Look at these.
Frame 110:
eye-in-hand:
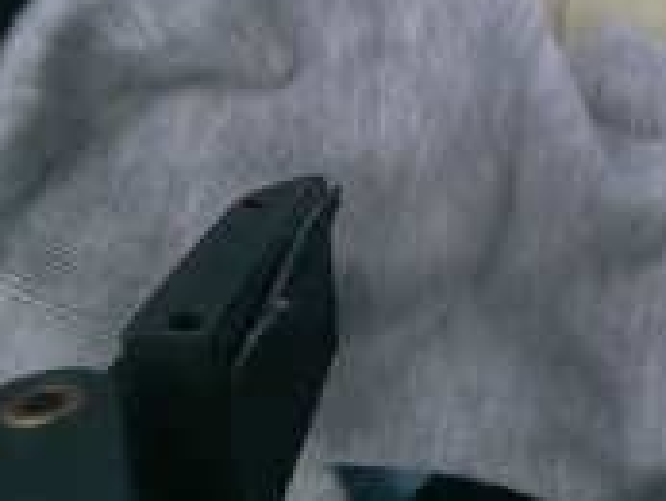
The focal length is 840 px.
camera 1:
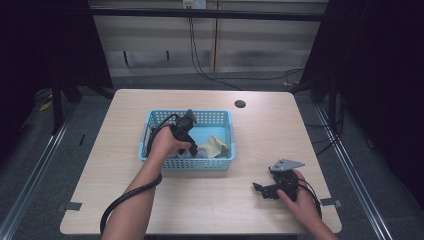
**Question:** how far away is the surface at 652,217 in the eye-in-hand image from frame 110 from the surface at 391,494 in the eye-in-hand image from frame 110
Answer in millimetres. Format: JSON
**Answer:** {"answer_mm": 64}

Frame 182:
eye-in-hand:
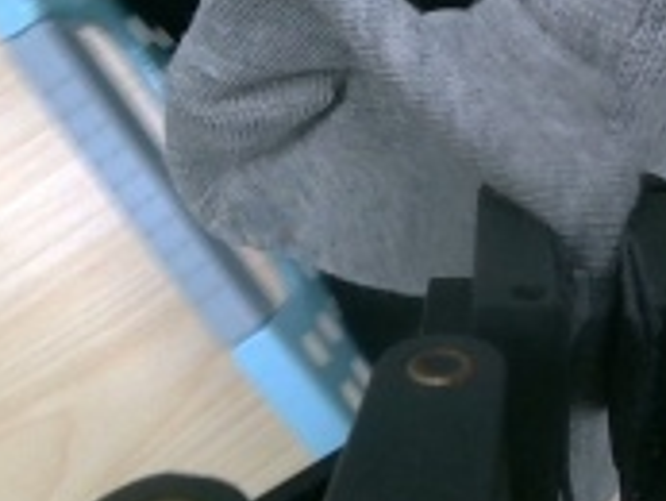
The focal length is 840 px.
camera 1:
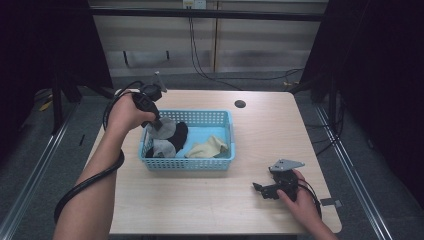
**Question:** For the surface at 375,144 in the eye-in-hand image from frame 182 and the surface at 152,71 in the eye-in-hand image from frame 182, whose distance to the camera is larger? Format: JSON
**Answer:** {"answer": "surface at 152,71 in the eye-in-hand image from frame 182"}

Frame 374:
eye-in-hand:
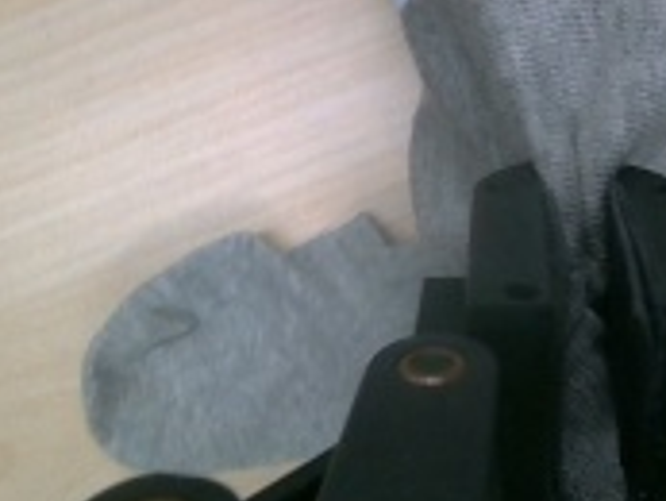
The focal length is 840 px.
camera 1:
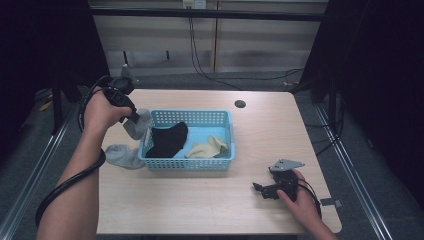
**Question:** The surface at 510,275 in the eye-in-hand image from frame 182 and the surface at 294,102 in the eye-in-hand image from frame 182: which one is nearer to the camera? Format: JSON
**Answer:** {"answer": "surface at 510,275 in the eye-in-hand image from frame 182"}

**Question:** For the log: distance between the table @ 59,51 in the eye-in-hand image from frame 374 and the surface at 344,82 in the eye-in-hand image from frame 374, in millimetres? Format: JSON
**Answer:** {"answer_mm": 93}

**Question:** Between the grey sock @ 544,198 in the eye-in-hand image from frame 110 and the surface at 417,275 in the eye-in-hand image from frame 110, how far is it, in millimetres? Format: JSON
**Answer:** {"answer_mm": 17}

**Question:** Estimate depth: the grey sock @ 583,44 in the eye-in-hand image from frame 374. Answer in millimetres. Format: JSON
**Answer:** {"answer_mm": 102}

